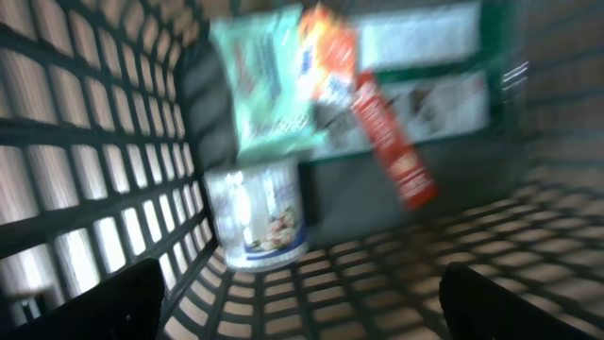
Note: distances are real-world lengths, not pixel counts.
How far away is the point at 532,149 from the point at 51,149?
1.350 ft

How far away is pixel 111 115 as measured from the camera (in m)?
0.180

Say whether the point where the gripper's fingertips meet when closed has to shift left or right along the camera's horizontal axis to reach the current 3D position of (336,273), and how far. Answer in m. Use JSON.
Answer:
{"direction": "right", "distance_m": 0.027}

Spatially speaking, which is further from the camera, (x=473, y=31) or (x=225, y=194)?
(x=473, y=31)

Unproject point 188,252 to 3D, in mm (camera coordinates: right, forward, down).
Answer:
(-89, 234, 63)

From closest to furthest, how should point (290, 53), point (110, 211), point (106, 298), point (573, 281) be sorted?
point (106, 298)
point (110, 211)
point (573, 281)
point (290, 53)

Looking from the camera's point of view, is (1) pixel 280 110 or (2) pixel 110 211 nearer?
(2) pixel 110 211

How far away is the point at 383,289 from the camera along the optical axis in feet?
0.725

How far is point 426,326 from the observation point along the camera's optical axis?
0.593 ft

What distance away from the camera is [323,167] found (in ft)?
1.024

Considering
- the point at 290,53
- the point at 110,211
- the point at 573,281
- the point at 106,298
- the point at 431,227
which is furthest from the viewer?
the point at 431,227

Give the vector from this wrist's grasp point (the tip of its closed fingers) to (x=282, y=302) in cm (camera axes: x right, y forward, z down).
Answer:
(-1.5, 12.6, 6.2)

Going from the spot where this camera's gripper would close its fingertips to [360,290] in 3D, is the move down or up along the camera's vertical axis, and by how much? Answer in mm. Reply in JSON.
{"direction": "down", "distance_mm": 54}

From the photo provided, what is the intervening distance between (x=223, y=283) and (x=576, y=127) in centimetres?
35.2

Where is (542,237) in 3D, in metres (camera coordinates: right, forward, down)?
(0.193, 0.246, 0.054)

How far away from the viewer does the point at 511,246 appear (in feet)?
0.796

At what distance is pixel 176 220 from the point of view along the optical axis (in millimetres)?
230

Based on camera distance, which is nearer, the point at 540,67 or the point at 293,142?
the point at 293,142

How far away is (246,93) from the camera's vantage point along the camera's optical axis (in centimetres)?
27.0

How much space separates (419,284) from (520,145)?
0.226 meters

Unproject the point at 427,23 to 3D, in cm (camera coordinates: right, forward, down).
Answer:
(12.7, 31.3, -15.1)

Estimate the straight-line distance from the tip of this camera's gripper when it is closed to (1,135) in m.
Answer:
0.122

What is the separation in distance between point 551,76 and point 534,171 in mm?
100

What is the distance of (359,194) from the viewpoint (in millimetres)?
319

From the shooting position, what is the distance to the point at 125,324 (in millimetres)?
78

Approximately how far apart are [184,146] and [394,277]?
208 millimetres

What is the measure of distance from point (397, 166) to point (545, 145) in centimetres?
16.0
